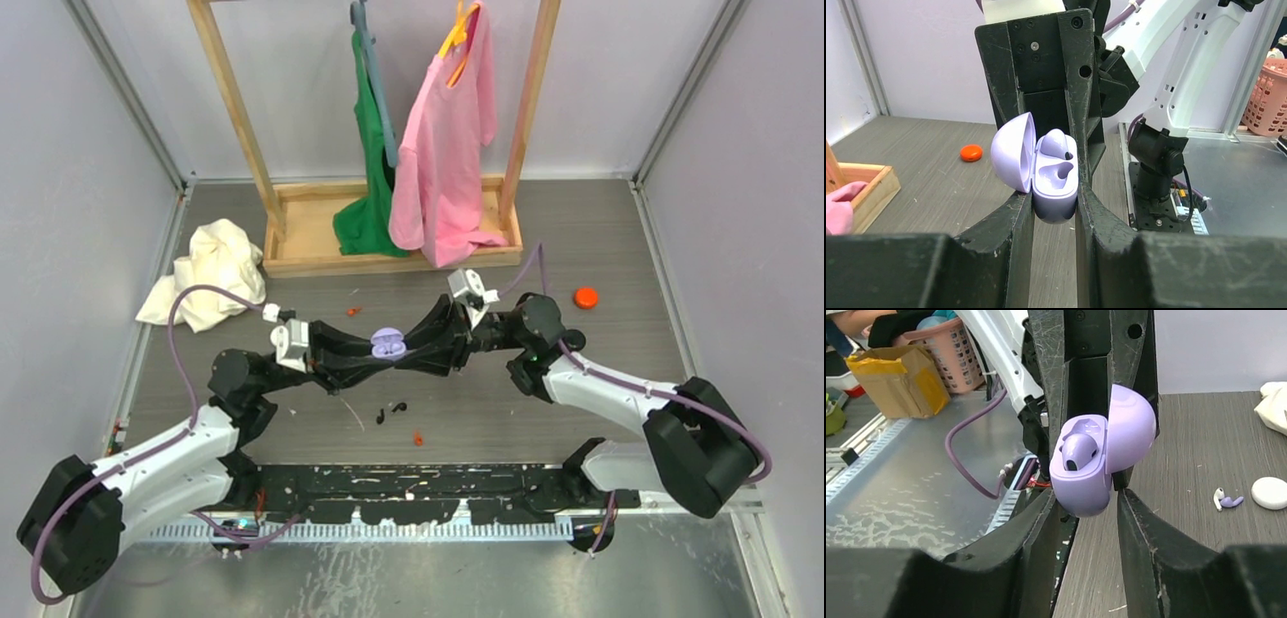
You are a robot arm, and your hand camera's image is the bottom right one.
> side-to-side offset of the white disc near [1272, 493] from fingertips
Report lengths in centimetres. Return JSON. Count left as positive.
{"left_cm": -23.5}
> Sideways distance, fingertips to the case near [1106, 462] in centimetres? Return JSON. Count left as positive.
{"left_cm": -0.7}
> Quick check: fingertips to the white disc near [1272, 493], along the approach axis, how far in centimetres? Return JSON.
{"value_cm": 15.5}
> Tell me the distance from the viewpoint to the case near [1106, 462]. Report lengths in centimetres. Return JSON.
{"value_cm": 11.5}
